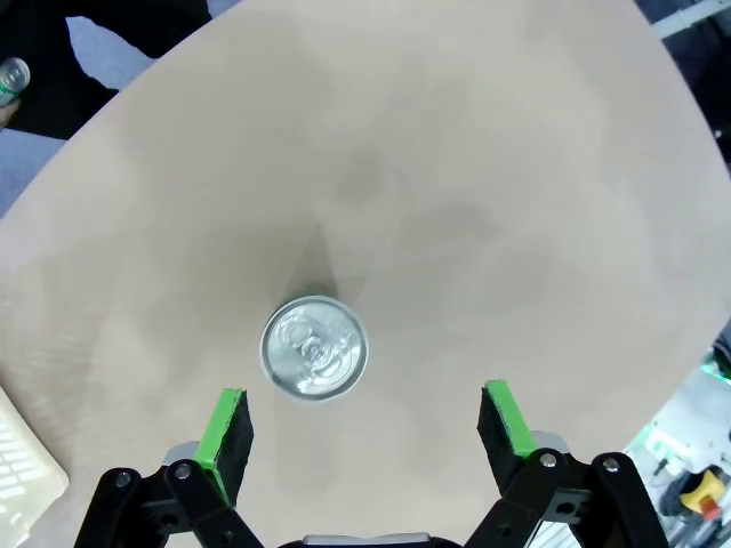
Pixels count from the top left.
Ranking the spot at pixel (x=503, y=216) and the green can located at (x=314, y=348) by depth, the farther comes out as the spot at pixel (x=503, y=216).
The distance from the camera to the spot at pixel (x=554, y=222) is 34 centimeters.
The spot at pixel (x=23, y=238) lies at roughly 29 centimeters from the camera.
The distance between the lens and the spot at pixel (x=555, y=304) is 35 centimeters.
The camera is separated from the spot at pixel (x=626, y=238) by 35 centimeters.
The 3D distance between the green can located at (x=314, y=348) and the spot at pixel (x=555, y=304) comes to 25 centimeters.
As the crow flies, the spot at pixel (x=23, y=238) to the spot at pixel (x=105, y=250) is 10 centimeters.
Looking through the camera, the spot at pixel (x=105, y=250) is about 30 centimeters away.
